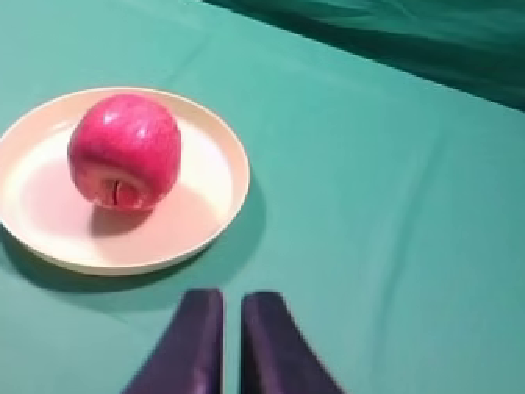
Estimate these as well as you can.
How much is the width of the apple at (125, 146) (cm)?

7.3 centimetres

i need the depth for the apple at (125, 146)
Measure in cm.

48.7 centimetres

